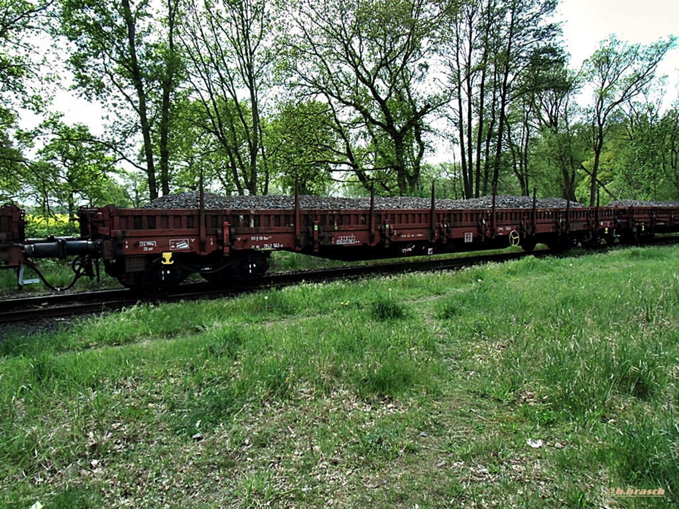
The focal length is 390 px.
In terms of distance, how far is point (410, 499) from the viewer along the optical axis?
7.88 ft

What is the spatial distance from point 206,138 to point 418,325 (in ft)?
82.3

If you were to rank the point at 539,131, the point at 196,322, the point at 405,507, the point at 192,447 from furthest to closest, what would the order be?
the point at 539,131, the point at 196,322, the point at 192,447, the point at 405,507

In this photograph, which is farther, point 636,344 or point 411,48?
point 411,48

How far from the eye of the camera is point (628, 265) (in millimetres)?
11188

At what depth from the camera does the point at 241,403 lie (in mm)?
3539

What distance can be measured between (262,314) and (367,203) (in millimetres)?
6083

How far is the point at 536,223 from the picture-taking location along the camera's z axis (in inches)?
561

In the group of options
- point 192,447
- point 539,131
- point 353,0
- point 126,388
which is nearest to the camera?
point 192,447

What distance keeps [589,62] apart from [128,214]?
41.8 metres

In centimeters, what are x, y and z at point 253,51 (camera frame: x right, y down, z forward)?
(-494, -1170, 2230)

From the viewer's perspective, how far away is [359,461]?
9.18 ft

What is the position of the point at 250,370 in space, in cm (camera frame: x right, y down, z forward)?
(-92, 120, 401)

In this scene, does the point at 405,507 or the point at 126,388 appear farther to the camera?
the point at 126,388

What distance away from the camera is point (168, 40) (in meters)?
19.7

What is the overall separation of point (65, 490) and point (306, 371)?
2.13 meters

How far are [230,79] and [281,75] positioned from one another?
350 centimetres

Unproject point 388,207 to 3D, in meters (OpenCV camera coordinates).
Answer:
(1.46, -1.40, 11.47)

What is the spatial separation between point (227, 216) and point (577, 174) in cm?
5171

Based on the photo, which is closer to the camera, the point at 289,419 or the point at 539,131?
the point at 289,419

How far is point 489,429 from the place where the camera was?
3.14m

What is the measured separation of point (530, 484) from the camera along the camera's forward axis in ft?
8.14

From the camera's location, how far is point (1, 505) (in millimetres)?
2291
